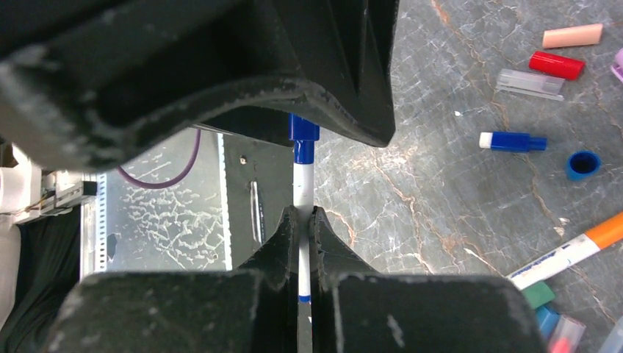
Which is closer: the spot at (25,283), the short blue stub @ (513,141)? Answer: The short blue stub @ (513,141).
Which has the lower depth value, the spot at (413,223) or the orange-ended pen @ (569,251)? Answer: The orange-ended pen @ (569,251).
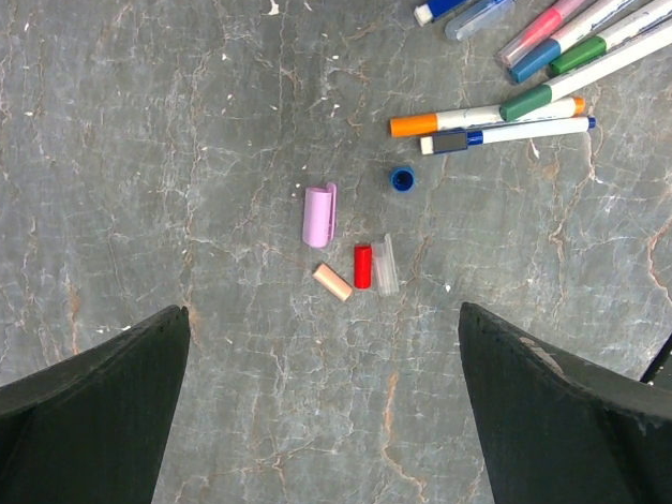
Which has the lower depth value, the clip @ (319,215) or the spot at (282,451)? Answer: The clip @ (319,215).
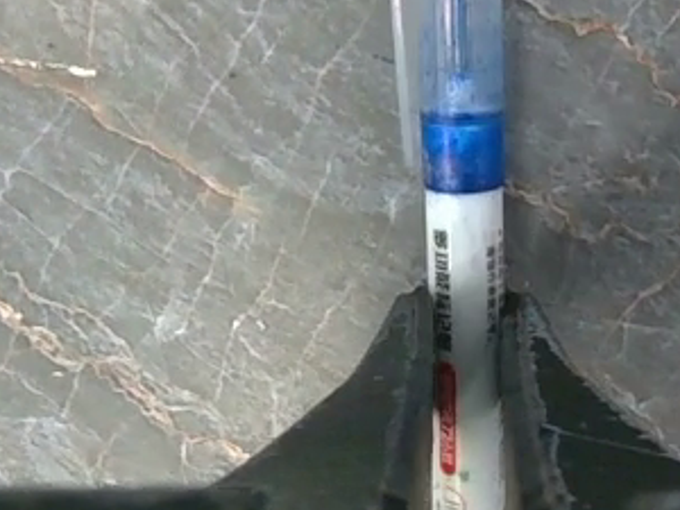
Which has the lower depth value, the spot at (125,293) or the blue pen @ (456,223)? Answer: The blue pen @ (456,223).
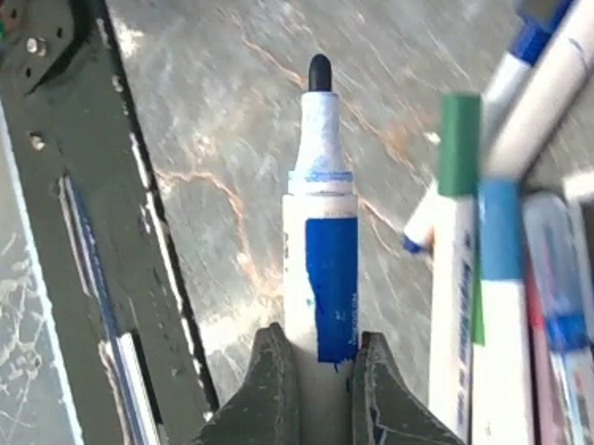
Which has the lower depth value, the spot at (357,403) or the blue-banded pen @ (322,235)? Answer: The spot at (357,403).
